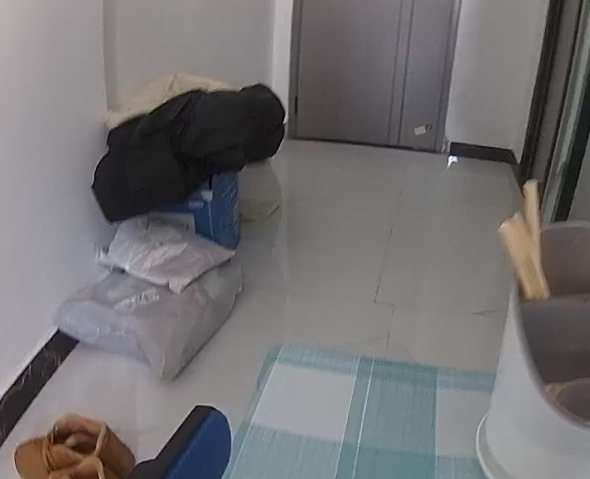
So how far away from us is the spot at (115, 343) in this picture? 1.004 metres.
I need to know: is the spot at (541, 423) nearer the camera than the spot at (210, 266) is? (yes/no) Yes.
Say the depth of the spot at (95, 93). 1.074 metres.
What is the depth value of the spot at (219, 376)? 0.986 metres.
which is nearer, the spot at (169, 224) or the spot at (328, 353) The spot at (328, 353).
